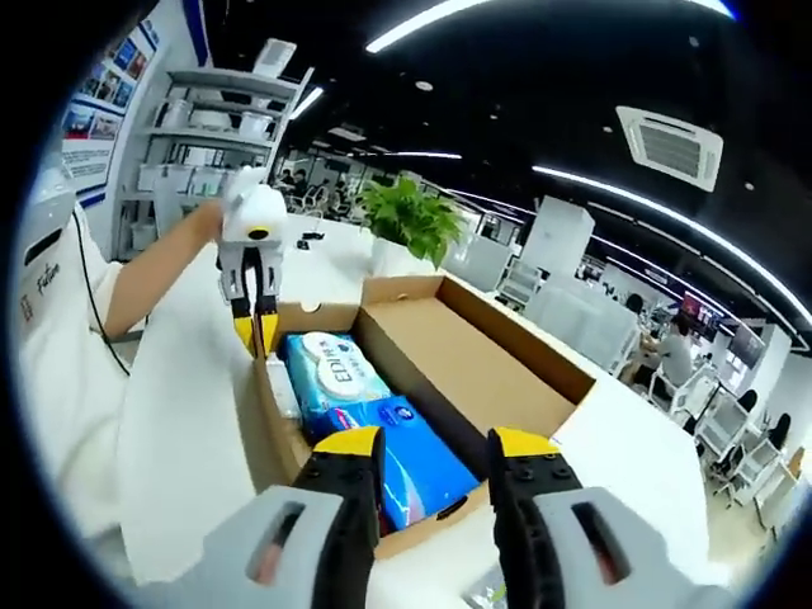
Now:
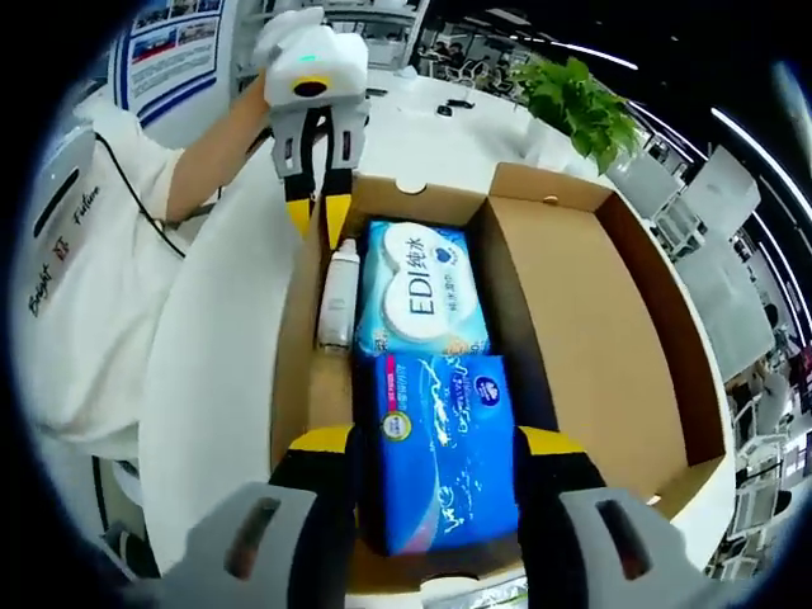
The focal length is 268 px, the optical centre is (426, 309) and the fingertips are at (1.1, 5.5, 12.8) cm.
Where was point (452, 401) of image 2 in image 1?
[385, 422]
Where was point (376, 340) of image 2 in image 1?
[322, 403]
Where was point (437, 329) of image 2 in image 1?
[358, 388]
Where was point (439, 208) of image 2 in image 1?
[331, 320]
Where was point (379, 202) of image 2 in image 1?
[291, 321]
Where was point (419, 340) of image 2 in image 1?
[349, 397]
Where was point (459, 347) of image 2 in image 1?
[375, 396]
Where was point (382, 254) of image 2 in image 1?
[305, 353]
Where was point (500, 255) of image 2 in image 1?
[381, 340]
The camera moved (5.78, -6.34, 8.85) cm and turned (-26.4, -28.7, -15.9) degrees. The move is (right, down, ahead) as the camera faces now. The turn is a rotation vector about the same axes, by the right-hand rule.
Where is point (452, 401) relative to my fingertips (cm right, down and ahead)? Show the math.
In image 1: (385, 422)
Lens distortion: small
With the camera's turn undone = (385, 422) rotated by (26.4, 28.7, 15.9) degrees = (510, 297)
Parallax in y = 297 - 401 = -104 px
Pixels from centre = 297 - 309 = -12 px
Depth = (focal length · move down - pixels from centre · move ahead) / parallax = (268 · (-6.34) - (-12) · 8.85) / (-104) = (-1699.12 - (-106.2)) / (-104) = -1592.92 / (-104) = 15.3 cm
Right of the camera ≈ 1.6 cm
Down from the camera ≈ 5.5 cm
From the fingertips = (right, down, depth) - fingertips = (1.6, 5.5, 15.3) - (1.1, 5.5, 12.8) = (0.5, 0.0, 2.5) cm
Between the fingers? no
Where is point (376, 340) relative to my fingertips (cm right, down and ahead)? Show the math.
In image 1: (322, 403)
Lens distortion: too large to triangulate
Depth ≈ 18.0 cm
Right of the camera = (x - centre x) · depth / focal length = (376 - 426) · 18.0 / 268 = -3.4 cm
Down from the camera = (y - centre y) · depth / focal length = (340 - 309) · 18.0 / 268 = 2.1 cm
From the fingertips = (right, down, depth) - fingertips = (-3.4, 2.1, 18.0) - (1.1, 5.5, 12.8) = (-4.5, -3.4, 5.2) cm
Between the fingers? no
